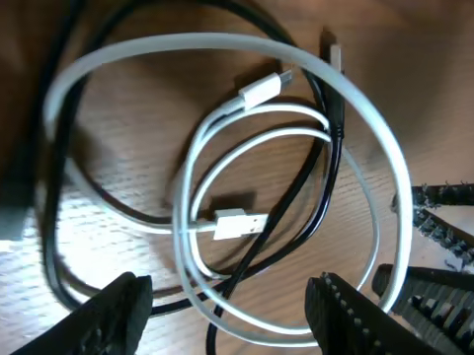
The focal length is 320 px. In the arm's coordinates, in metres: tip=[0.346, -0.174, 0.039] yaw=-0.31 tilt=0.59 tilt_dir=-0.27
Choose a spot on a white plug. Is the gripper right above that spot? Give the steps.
White plug: pixel (238, 223)
Going straight down, the gripper lands at: (162, 217)
Gap right in the image ≈ 0.033 m
Gap up in the image ≈ -0.011 m
Image right, in the arm's axes = (cos(yaw), sin(yaw)) = (cos(-0.31), sin(-0.31)) = (0.952, -0.305)
Image up, in the arm's axes = (-sin(yaw), cos(yaw)) = (0.305, 0.952)
Move = gap right * image right + gap up * image up = 0.033 * (0.952, -0.305) + (-0.011) * (0.305, 0.952) = (0.028, -0.021) m
Goal = tip + move = (0.346, -0.174) + (0.028, -0.021) = (0.374, -0.195) m
Distance to move = sqrt(0.028^2 + (-0.021)^2) = 0.035 m
Lined up (within 0.02 m)? 0.035 >= 0.02, so no
